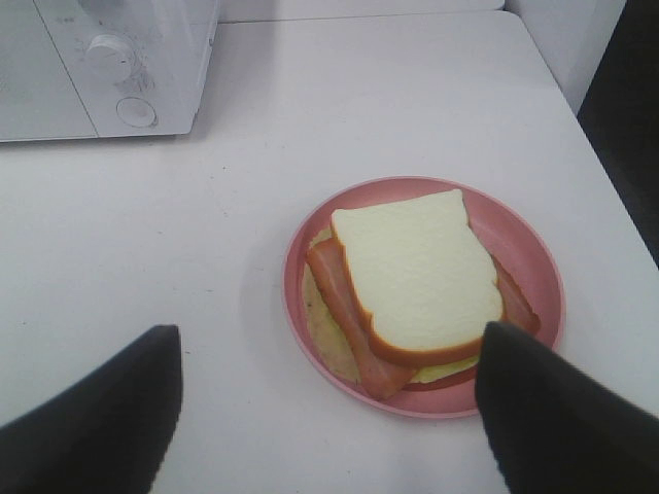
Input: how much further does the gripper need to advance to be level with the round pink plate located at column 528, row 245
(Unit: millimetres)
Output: 271 millimetres
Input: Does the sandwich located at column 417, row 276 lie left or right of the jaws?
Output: Right
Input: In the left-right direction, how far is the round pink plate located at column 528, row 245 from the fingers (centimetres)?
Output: Right 16.3 centimetres
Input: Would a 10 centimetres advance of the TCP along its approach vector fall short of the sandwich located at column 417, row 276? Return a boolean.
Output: True
